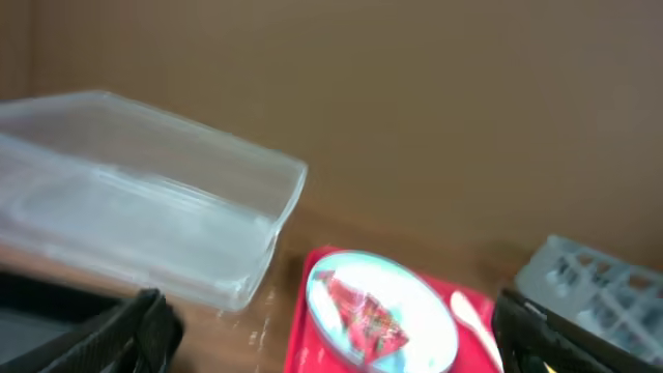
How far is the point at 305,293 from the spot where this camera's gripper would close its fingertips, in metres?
0.312

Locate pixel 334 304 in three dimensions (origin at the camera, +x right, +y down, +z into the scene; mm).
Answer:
(1, 129, 372)

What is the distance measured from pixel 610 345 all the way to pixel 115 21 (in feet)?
2.250

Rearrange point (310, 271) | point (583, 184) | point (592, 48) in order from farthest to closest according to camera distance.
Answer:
point (583, 184)
point (592, 48)
point (310, 271)

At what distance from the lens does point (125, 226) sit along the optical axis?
1.250 ft

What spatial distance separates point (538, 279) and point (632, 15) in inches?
16.93

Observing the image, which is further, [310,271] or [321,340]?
[310,271]

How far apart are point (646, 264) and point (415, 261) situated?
514 mm

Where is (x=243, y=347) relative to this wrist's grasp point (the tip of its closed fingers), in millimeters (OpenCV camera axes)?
(-81, 114, 213)

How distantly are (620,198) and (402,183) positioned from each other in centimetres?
40.9

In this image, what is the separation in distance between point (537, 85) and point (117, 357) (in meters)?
0.647

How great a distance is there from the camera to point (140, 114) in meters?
0.453

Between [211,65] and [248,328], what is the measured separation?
42.7 centimetres

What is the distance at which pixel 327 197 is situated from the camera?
2.104 feet

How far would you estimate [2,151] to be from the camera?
31.6 cm

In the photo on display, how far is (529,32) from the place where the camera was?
1.711 ft

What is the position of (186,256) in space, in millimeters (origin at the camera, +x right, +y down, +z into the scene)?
(-166, 78, 380)

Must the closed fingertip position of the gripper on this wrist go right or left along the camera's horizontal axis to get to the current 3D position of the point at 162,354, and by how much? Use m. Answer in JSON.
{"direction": "left", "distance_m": 0.046}

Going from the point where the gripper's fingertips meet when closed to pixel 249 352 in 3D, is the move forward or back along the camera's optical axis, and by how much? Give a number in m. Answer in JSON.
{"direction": "forward", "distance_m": 0.211}

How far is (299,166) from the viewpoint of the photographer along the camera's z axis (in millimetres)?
463

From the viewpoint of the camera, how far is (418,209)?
25.34 inches

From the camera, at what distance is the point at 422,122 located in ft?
1.909

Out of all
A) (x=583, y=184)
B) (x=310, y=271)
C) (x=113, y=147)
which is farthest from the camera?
(x=583, y=184)

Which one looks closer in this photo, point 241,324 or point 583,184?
point 241,324

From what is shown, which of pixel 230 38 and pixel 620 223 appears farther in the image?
pixel 620 223

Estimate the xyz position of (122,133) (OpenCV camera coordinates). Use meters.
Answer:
(-0.292, -0.076, 0.464)

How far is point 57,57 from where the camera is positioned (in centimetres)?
55.8
